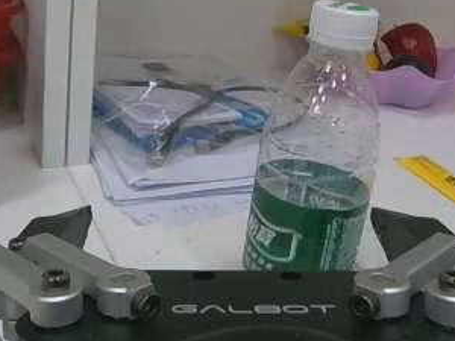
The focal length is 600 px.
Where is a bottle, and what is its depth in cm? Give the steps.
Position in the image: (320, 140)
Edge pixels: (266, 130), (376, 148)
Span in pixels = √((376 − 266)² + (148 − 130)²) = 111 px
Actual span ≈ 5.5 cm
Depth = focal length × actual span ÷ span in pixels = 600 × 5.5 ÷ 111 = 29.7 cm
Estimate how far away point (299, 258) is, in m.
0.300
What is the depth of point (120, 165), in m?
0.455
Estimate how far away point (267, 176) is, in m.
0.301
